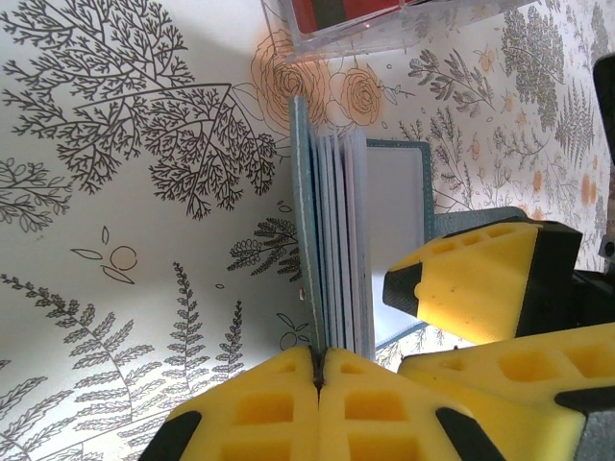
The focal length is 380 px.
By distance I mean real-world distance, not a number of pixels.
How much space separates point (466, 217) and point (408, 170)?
0.250ft

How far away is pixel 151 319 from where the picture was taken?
116mm

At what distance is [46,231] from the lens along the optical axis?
9.7 centimetres

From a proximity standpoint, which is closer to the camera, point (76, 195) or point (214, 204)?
point (76, 195)

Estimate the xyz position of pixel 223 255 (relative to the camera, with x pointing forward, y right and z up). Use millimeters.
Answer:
(132, -31, -9)

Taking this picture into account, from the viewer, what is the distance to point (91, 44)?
101 mm

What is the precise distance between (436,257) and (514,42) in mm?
240

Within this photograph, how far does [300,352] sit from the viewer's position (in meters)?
0.086

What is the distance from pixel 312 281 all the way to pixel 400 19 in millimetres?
108

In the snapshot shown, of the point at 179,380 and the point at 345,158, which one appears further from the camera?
the point at 179,380

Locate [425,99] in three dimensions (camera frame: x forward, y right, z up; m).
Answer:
(0.212, 0.065, 0.075)

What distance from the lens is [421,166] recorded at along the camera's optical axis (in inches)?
8.29

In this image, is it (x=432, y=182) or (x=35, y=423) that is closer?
(x=35, y=423)

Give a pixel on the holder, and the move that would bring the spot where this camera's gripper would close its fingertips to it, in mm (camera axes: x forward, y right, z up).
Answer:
[336, 240], offset (0, 5, 32)

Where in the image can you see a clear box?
[327,36]

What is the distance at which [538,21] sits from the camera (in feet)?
1.067

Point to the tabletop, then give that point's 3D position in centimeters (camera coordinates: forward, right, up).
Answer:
(144, 240), at (11.4, -5.1, -0.3)

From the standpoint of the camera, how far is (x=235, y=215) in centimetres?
13.4

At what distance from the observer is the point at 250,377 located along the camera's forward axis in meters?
0.075

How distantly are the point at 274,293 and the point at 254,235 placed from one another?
2.5 centimetres
